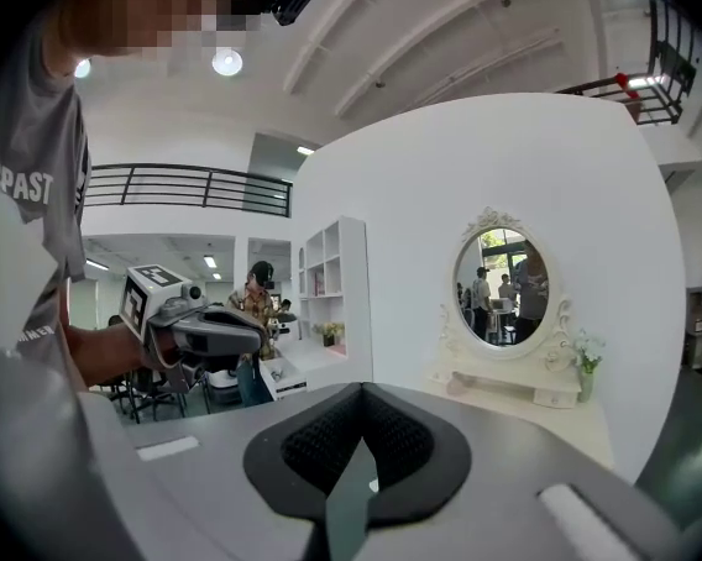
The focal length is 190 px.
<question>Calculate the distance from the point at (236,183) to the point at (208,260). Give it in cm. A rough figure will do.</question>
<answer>roughly 207 cm</answer>
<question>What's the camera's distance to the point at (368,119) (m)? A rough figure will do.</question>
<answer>roughly 4.45 m</answer>
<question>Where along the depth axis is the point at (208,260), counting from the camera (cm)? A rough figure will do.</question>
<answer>roughly 408 cm</answer>
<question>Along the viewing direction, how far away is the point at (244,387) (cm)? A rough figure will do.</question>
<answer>roughly 146 cm</answer>
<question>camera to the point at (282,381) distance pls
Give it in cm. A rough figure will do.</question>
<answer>roughly 112 cm</answer>
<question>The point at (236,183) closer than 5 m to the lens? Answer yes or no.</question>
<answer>yes</answer>
